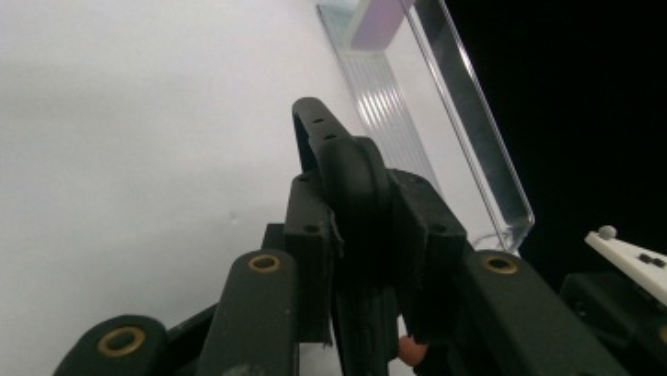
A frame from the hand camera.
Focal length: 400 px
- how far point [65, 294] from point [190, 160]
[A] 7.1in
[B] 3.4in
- B
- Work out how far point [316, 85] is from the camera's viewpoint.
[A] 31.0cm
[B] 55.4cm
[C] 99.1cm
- A
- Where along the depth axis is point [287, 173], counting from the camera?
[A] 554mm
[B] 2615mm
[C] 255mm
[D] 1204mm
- C
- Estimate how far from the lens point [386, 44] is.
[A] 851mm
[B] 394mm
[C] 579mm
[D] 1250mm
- B
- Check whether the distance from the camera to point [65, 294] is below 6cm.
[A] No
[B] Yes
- A
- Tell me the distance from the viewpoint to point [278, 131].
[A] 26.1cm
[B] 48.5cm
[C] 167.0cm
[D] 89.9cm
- A
